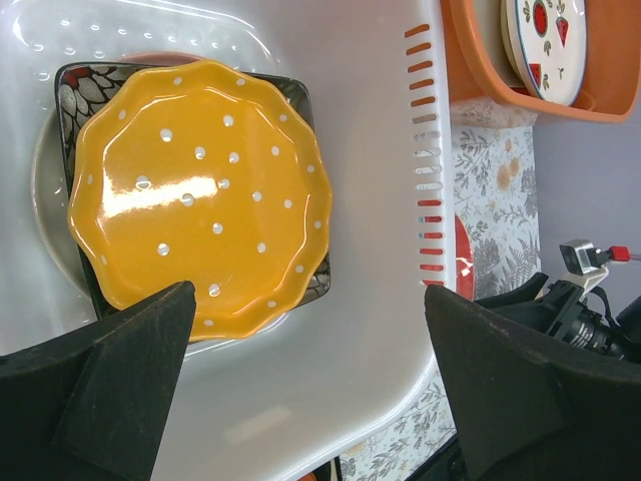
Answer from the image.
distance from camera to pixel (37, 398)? 0.065 m.
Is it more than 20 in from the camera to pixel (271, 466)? No.
